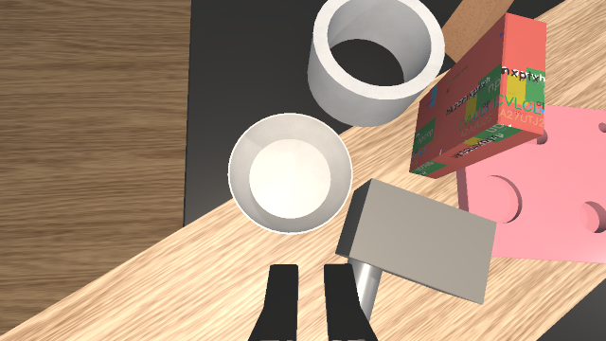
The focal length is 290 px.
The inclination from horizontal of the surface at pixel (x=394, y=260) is 0 degrees.
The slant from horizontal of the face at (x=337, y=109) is 90 degrees.
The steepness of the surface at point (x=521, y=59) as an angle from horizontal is 0 degrees.
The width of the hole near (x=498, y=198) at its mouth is 1.5 in.
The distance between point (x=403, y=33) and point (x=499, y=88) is 4.7 in.
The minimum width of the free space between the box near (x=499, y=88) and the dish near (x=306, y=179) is 2.1 in.
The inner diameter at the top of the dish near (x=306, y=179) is 3.4 in.
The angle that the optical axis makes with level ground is 75 degrees.
